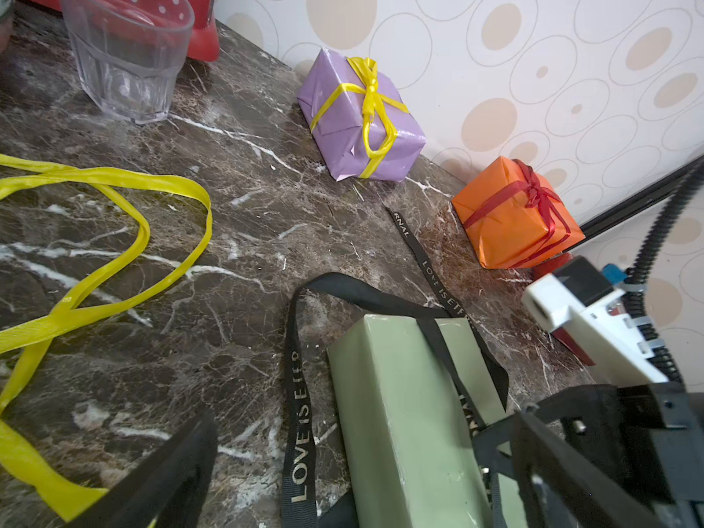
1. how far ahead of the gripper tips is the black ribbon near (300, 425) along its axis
8.6 cm or so.
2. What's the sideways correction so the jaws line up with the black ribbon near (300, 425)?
For the black ribbon near (300, 425): 4.6 cm to the left.
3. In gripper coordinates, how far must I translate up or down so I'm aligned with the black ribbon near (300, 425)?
The gripper's vertical error to the black ribbon near (300, 425), expressed in its own frame, is 11.6 cm down.
